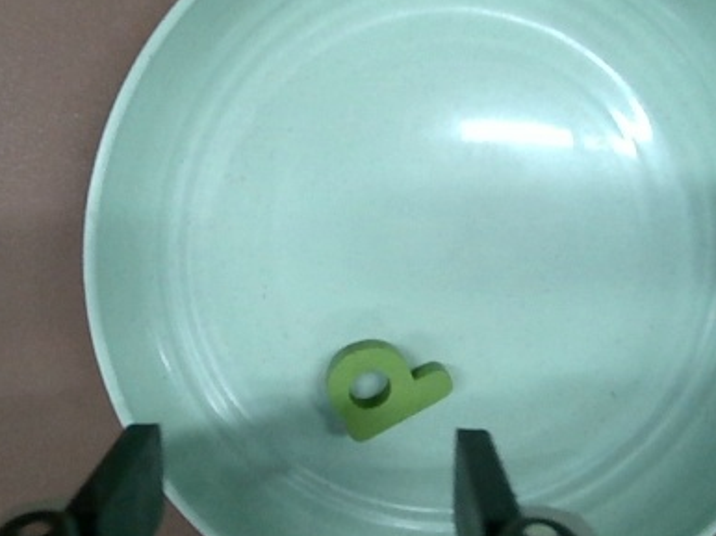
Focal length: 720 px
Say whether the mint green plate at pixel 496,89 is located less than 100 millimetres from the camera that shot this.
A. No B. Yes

A

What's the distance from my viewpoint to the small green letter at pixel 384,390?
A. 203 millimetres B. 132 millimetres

A

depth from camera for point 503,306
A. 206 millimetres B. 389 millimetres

A

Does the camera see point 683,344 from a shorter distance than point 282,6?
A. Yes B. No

B

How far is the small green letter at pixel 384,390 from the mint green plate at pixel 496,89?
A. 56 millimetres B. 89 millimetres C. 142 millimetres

B

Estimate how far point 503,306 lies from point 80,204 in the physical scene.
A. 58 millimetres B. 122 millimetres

B

